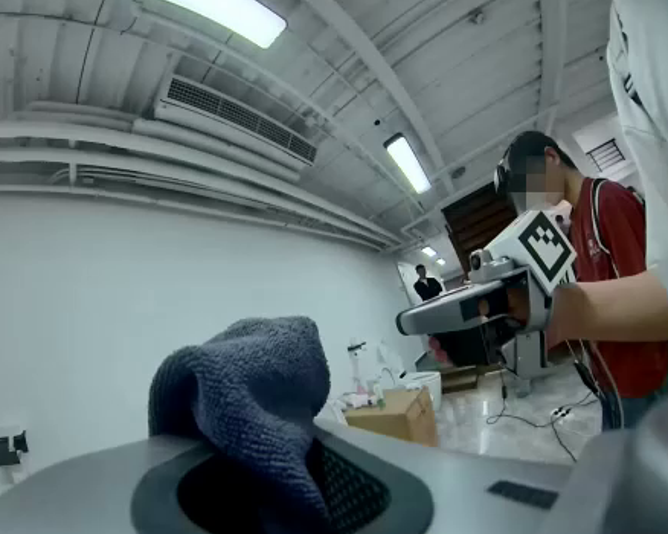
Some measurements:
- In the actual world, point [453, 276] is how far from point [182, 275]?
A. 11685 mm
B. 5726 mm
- B.
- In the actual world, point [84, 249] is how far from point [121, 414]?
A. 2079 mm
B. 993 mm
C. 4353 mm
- B.
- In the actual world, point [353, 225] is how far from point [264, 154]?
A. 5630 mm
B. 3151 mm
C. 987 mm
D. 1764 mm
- D.
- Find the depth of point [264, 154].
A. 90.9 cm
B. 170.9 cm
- B.
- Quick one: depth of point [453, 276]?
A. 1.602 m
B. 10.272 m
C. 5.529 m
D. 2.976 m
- C.
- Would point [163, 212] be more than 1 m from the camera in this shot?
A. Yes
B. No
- A.
